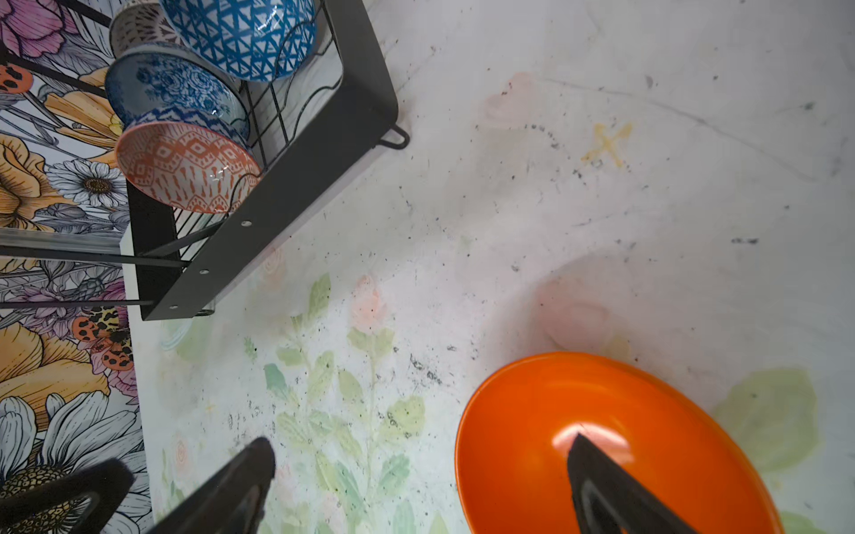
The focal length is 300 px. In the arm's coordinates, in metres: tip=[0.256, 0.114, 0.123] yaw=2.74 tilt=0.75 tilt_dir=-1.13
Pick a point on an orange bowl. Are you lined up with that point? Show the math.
Orange bowl: pixel (556, 395)
Where the gripper would land if it went straight down: (486, 394)
Error right in the picture ≈ 0.027 m
Error up in the picture ≈ -0.003 m
Picture right, in the arm's axes = (cos(yaw), sin(yaw)) = (cos(2.74), sin(2.74)) = (-0.920, 0.391)
Picture up, in the arm's axes = (-sin(yaw), cos(yaw)) = (-0.391, -0.920)
Move = error right × picture right + error up × picture up = 0.027 × (-0.920, 0.391) + (-0.003) × (-0.391, -0.920) = (-0.024, 0.013) m
Goal = tip + move = (0.256, 0.114) + (-0.024, 0.013) = (0.232, 0.127) m
Length of the move = √((-0.024)² + 0.013²) = 0.027 m
Lined up (within 0.02 m)? 0.027 ≥ 0.02, so no
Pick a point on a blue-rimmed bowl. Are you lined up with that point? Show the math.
Blue-rimmed bowl: pixel (158, 74)
Where the gripper would land if it went straight down: (486, 394)
Error right in the picture ≈ -0.342 m
Error up in the picture ≈ 0.256 m
Picture right, in the arm's axes = (cos(yaw), sin(yaw)) = (cos(2.74), sin(2.74)) = (-0.920, 0.391)
Picture up, in the arm's axes = (-sin(yaw), cos(yaw)) = (-0.391, -0.920)
Move = error right × picture right + error up × picture up = -0.342 × (-0.920, 0.391) + 0.256 × (-0.391, -0.920) = (0.215, -0.369) m
Goal = tip + move = (0.256, 0.114) + (0.215, -0.369) = (0.471, -0.255) m
Length of the move = √(0.215² + (-0.369)²) = 0.427 m
Lined up (within 0.02 m)? 0.427 ≥ 0.02, so no
